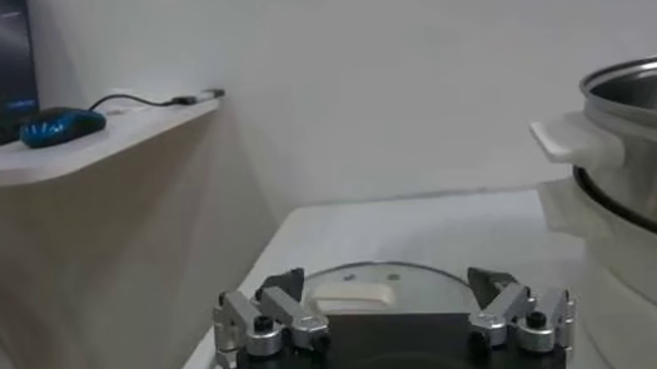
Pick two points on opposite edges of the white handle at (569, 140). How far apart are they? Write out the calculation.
True size ≈ 5.4 cm
Endpoints: (537, 140), (621, 140)
Size in the image = 621 − 537 = 84 px
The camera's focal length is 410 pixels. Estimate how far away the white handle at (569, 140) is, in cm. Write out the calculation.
Distance from the camera = focal length × true size ÷ size in the image = 410 × 5.4 ÷ 84 = 26.4 cm
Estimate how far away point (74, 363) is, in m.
1.024
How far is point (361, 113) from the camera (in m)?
0.672
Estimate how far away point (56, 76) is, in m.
0.745
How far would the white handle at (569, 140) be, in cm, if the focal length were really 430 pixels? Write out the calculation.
Distance from the camera = focal length × true size ÷ size in the image = 430 × 5.4 ÷ 84 = 27.6 cm
